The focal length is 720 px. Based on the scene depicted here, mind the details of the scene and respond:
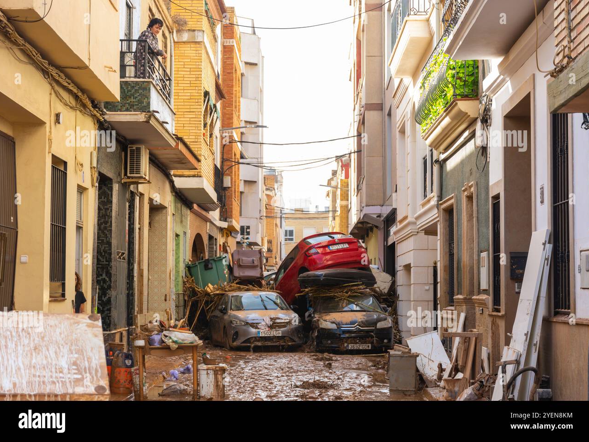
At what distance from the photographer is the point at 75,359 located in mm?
3982

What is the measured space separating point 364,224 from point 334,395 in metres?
20.0

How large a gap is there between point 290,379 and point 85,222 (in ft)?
14.0

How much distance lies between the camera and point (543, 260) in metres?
7.52

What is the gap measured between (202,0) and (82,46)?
38.8 ft

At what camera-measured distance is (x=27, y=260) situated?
9.37 metres

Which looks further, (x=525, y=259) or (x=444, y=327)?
(x=444, y=327)

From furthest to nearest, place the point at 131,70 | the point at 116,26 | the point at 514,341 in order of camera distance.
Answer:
the point at 131,70 → the point at 116,26 → the point at 514,341

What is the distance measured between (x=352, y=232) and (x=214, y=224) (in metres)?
7.05

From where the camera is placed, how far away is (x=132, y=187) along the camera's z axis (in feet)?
50.5

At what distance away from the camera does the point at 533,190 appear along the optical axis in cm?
850

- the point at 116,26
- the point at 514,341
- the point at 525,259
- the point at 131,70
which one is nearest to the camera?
the point at 514,341

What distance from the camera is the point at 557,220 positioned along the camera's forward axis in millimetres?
7796

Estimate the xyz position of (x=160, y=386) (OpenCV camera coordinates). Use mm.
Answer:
(-2000, 2473, 10808)

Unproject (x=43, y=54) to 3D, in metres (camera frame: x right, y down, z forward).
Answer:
(-3.26, -2.17, 9.42)

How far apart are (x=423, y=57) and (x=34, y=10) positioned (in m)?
10.3

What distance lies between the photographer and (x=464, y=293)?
40.2 feet

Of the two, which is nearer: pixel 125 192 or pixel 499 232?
pixel 499 232

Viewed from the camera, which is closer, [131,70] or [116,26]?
[116,26]

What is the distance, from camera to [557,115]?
25.7 ft

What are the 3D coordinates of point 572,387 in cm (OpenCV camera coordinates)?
(270, 161, 703)

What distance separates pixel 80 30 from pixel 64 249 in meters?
3.23

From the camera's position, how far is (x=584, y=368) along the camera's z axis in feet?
22.0
